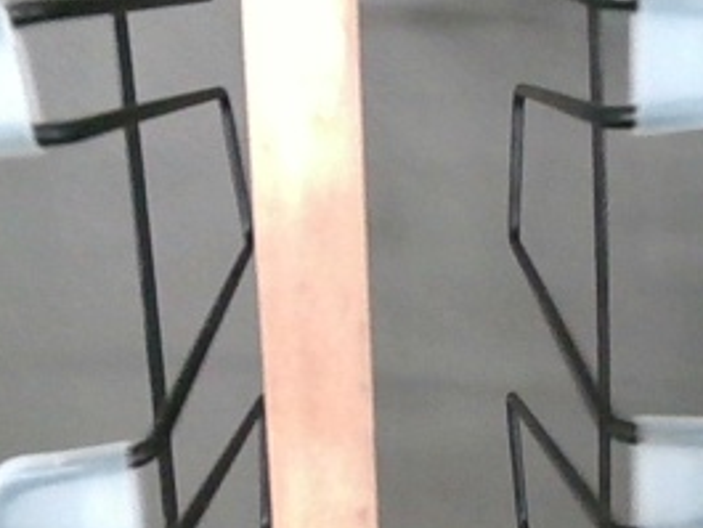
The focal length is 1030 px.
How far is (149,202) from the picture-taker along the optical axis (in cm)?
42.2

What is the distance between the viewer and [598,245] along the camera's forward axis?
0.407 metres

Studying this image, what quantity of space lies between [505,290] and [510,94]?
78 millimetres

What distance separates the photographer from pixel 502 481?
429 millimetres

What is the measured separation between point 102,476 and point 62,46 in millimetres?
299

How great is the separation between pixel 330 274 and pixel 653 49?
2.29 inches

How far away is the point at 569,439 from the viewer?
0.424 meters

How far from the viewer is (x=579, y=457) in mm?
424

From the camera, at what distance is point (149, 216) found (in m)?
0.423

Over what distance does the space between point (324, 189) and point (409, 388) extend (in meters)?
0.310

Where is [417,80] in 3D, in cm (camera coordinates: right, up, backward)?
(2.7, 7.2, -40.6)

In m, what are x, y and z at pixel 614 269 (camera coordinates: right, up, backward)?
(0.106, -0.002, -0.411)

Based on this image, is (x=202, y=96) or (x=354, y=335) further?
(x=202, y=96)

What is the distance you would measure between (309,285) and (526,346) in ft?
1.004

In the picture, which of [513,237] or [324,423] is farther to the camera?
[513,237]

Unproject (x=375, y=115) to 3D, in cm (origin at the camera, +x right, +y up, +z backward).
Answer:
(1.0, 5.8, -40.9)

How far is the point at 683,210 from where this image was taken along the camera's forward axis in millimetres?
405

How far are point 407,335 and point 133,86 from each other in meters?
0.147

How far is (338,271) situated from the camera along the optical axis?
4.91 inches

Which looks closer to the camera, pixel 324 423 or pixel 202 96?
pixel 324 423

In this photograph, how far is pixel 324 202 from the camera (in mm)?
123
